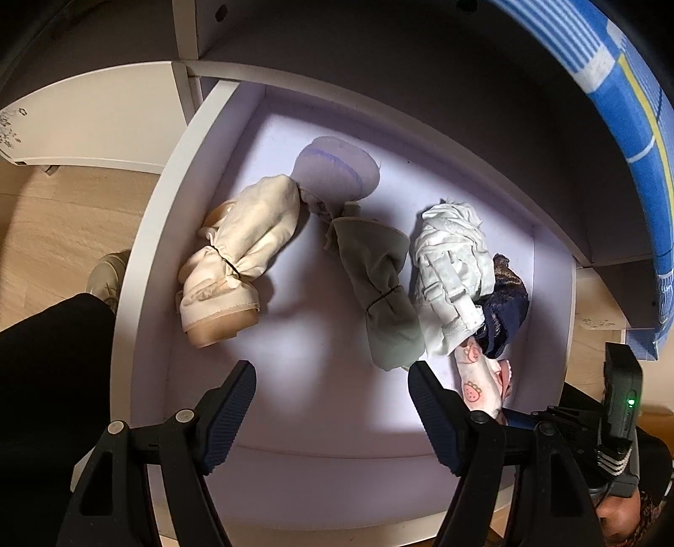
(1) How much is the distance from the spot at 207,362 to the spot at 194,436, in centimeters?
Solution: approximately 25.9 centimeters
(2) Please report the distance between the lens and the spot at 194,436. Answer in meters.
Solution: approximately 0.063 meters
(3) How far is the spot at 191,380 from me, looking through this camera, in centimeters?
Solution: approximately 28.4 centimeters
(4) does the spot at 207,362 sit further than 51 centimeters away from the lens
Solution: no
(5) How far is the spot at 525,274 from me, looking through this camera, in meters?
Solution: approximately 0.439 meters
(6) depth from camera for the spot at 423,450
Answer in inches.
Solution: approximately 14.2 inches
